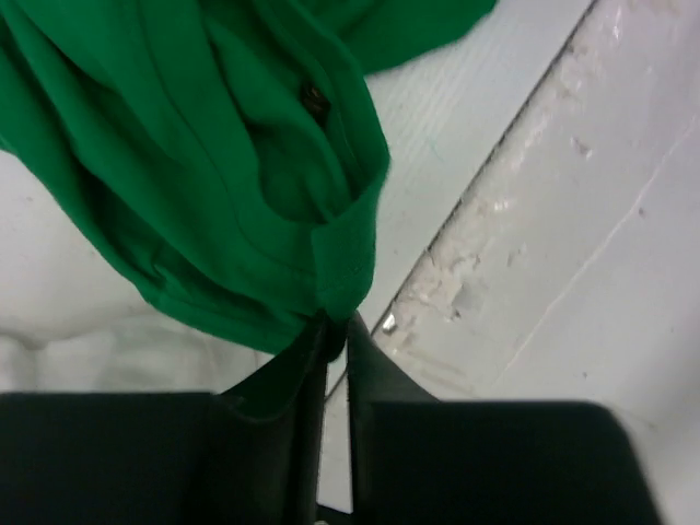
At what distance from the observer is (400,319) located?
0.858 feet

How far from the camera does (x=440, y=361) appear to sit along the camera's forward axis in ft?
0.898

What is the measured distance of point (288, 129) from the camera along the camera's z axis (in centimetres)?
19.8

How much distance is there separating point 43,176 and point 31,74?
4.3cm

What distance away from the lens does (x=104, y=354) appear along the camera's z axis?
22.3 cm

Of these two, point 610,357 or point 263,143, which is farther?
point 610,357

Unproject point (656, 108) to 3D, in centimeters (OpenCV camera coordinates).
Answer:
(16.5, -8.6, 23.2)

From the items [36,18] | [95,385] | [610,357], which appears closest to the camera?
[36,18]

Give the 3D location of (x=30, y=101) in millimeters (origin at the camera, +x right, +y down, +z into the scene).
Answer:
(-141, -71, 182)

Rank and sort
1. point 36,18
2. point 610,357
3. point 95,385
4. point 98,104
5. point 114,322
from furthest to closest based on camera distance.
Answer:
1. point 610,357
2. point 114,322
3. point 95,385
4. point 98,104
5. point 36,18

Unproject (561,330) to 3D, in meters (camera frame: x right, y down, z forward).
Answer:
(0.133, 0.042, 0.276)

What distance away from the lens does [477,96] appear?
22.5 cm

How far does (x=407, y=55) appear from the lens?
20.2 centimetres

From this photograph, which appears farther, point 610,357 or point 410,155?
point 610,357

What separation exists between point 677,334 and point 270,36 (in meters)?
0.314

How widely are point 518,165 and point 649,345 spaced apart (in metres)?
0.164

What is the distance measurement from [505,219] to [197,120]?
0.562ft

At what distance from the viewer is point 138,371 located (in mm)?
225

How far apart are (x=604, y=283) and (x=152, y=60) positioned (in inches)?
10.89

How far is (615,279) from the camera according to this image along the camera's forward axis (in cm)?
26.7

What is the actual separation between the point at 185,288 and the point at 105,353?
60 millimetres

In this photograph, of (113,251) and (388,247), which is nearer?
(113,251)

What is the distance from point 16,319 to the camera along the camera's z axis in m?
0.239
